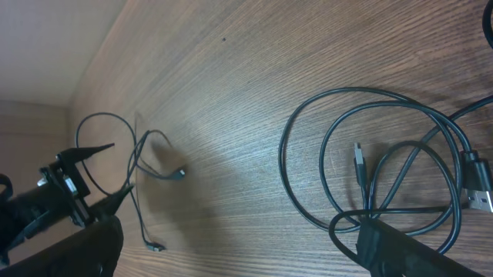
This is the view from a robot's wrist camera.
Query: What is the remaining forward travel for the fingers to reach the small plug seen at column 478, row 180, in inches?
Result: About 1.7 in, forward only.
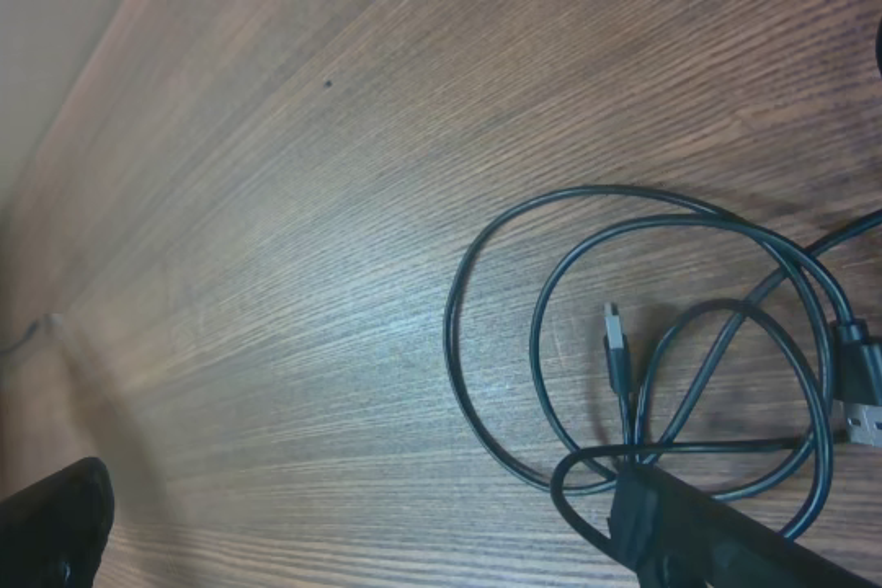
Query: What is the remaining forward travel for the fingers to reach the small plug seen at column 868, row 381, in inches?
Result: About 1.7 in, forward only.
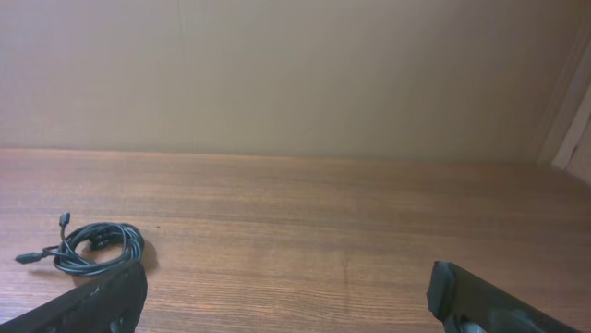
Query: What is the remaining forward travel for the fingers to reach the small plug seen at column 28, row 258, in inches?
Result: About 7.4 in, forward only.
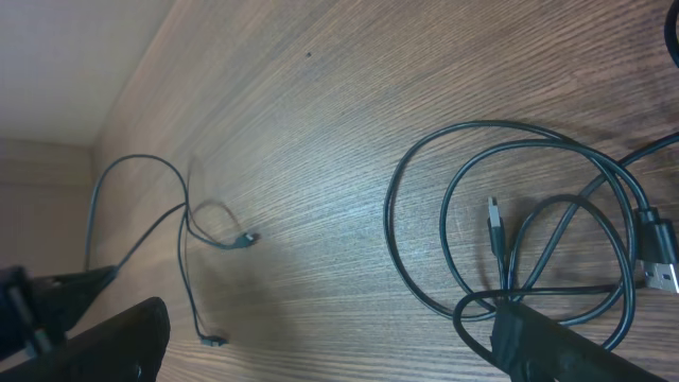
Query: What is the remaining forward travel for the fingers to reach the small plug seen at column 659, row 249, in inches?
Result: About 1.7 in, forward only.
